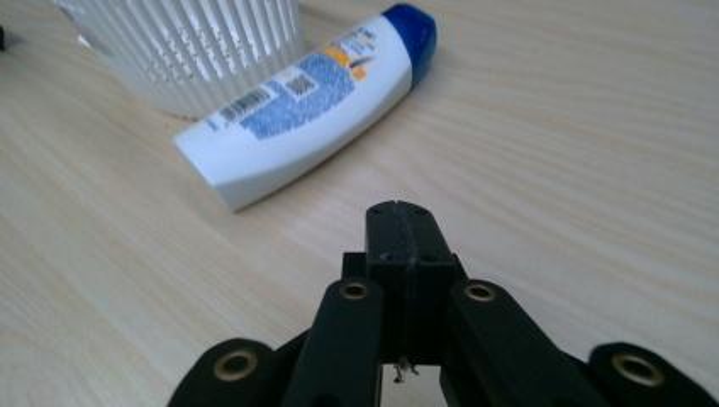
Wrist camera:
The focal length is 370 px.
1. As a shutter curtain closes across the frame starting from the left, which is hidden last, the blue cap at pixel x=416, y=27 or the bottle at pixel x=258, y=143?
the blue cap
2. With the photo rotated by one half turn, is the blue cap at pixel x=416, y=27 to the right or left of the bottle at pixel x=258, y=143?
left
